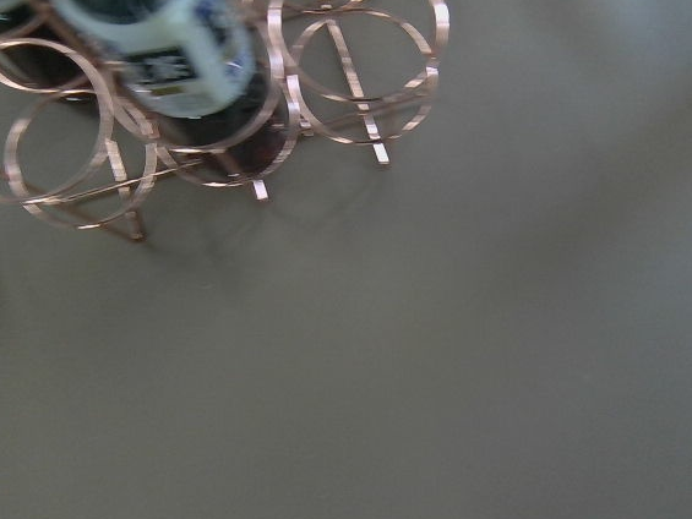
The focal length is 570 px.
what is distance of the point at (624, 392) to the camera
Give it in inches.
Roughly 12.9 in.

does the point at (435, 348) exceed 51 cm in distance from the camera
Nope.

